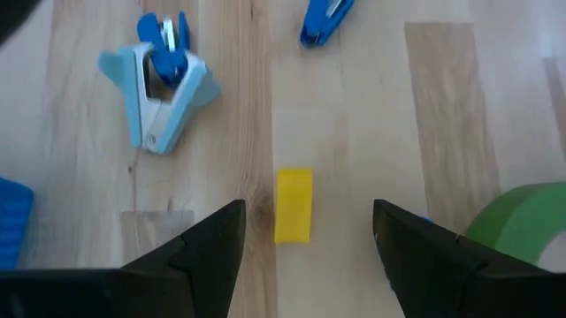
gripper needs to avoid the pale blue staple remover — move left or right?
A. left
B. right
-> B
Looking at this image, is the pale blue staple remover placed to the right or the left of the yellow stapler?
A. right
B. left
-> B
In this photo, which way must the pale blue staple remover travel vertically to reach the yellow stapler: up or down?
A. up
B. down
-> B
